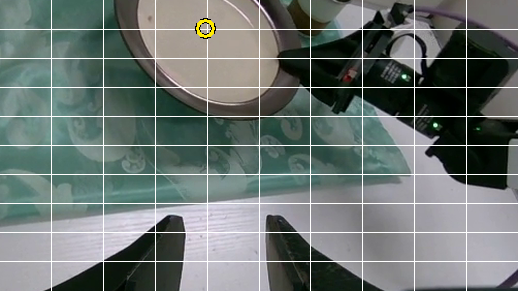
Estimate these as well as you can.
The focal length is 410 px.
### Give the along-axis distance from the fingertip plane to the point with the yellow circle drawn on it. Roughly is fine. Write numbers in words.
Thirteen inches

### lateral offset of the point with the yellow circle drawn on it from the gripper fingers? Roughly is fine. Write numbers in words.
Left: one inch

